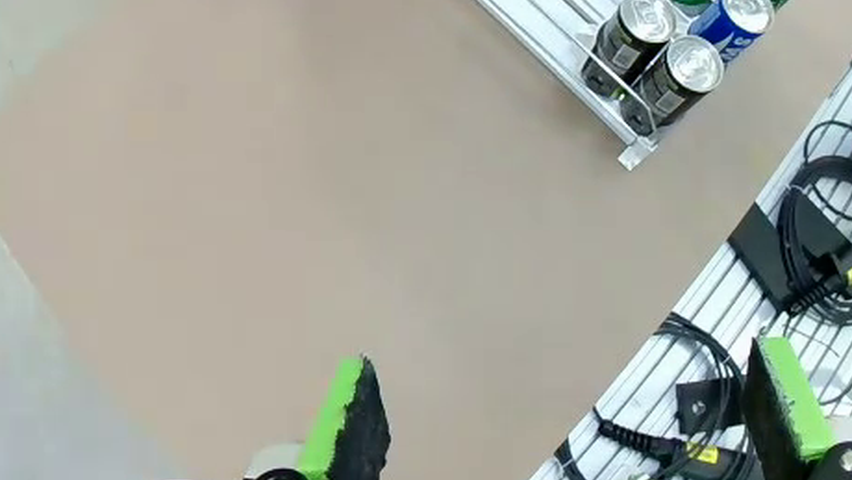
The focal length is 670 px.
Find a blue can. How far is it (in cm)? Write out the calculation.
Location: (741, 13)
Edges: (716, 2), (754, 38)
Size in the image = √((754 - 716)² + (38 - 2)²) = 52 px
Real size ≈ 4.4 cm
Distance = focal length · real size / size in the image = 670 · 4.4 / 52 = 56.7 cm
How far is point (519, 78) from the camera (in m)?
0.635
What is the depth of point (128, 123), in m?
0.542
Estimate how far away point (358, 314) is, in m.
0.543
